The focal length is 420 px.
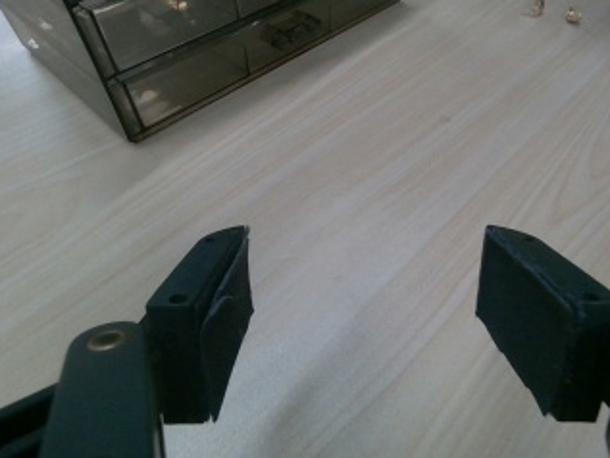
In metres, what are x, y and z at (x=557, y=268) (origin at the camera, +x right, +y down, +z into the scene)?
(0.048, 0.008, 0.077)

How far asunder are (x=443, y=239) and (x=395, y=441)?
3.51 inches

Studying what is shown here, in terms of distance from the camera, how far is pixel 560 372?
7.0 centimetres

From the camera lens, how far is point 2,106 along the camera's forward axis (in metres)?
0.240

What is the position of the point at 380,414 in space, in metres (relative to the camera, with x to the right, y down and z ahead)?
(0.027, 0.066, 0.146)

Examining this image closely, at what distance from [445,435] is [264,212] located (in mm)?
119

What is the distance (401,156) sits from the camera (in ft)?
0.717

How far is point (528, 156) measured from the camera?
218mm

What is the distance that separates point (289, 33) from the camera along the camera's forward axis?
256mm

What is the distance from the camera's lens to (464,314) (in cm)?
16.7

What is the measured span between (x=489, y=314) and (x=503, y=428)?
7.6 centimetres

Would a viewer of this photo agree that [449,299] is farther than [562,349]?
Yes

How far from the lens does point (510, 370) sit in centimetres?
15.4

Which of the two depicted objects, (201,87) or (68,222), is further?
(201,87)

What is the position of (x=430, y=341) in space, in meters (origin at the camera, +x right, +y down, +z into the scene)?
(0.049, 0.044, 0.161)

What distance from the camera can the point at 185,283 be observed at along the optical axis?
0.077 metres

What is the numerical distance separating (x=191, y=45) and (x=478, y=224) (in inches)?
6.59

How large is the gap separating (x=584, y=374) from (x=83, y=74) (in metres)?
0.235

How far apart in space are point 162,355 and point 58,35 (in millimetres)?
196

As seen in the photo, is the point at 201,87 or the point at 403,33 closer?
the point at 201,87

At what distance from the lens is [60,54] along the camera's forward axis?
22.0 cm

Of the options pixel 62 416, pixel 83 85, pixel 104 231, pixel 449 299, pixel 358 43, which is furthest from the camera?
pixel 358 43

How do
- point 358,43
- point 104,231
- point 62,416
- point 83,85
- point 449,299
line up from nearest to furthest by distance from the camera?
1. point 62,416
2. point 449,299
3. point 104,231
4. point 83,85
5. point 358,43
